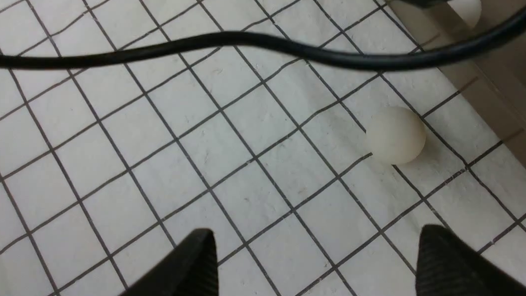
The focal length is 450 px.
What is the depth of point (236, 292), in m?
0.29
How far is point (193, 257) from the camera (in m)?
0.10
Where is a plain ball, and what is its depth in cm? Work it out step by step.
Position in the image: (396, 133)
Edges: (385, 163), (407, 109)
Size in the image = √((407 − 385)² + (163 − 109)²) = 58 px
Actual size ≈ 4.0 cm
Distance = focal length × actual size / size in the image = 450 × 4.0 / 58 = 31.0 cm
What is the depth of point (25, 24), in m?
0.38
